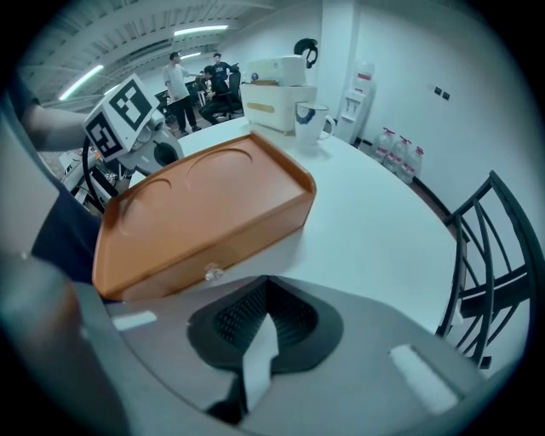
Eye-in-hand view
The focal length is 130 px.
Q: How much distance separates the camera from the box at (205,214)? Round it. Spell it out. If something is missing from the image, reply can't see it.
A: Eleven centimetres
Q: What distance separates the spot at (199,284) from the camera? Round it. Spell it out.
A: Thirteen centimetres
